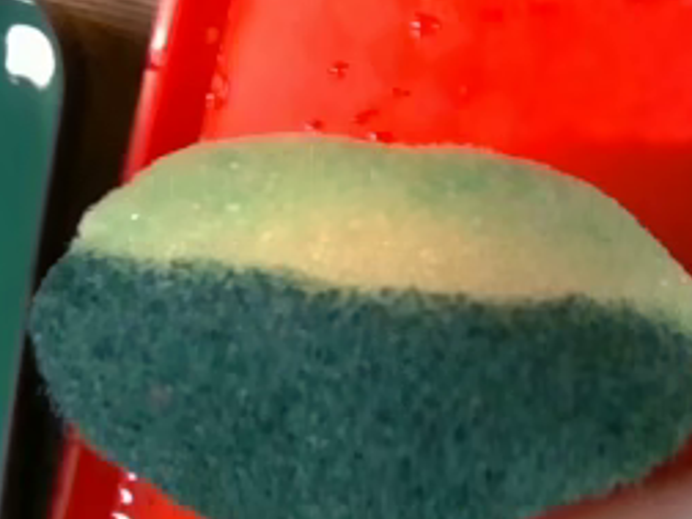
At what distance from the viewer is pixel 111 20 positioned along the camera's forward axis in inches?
8.39

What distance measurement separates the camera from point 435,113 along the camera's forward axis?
21.5 cm

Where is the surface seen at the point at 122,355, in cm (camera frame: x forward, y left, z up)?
(6.6, 1.6, -0.7)

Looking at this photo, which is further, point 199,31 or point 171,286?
point 199,31

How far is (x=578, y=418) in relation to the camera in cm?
6.8

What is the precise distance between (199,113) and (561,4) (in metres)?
0.090

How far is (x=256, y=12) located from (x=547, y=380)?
16.2 centimetres

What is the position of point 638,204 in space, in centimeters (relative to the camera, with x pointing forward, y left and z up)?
(21.8, -7.2, 1.4)

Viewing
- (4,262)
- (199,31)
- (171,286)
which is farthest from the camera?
(4,262)

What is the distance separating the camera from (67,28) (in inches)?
8.22

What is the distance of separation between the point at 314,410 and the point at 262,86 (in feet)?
0.515

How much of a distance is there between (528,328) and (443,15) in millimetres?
156

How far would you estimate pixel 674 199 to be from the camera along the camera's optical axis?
8.57 inches

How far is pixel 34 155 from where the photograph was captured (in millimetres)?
218

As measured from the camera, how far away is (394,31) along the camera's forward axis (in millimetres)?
210

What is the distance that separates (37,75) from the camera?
21.3 centimetres

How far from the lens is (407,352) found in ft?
0.218

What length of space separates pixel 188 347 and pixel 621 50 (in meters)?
0.173

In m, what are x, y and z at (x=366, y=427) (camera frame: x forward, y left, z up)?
(0.067, -0.002, -0.012)

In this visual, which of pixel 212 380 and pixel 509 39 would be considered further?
pixel 509 39

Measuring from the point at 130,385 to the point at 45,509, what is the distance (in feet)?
0.606

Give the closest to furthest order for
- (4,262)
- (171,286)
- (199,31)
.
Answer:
(171,286)
(199,31)
(4,262)

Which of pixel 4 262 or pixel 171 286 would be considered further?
pixel 4 262
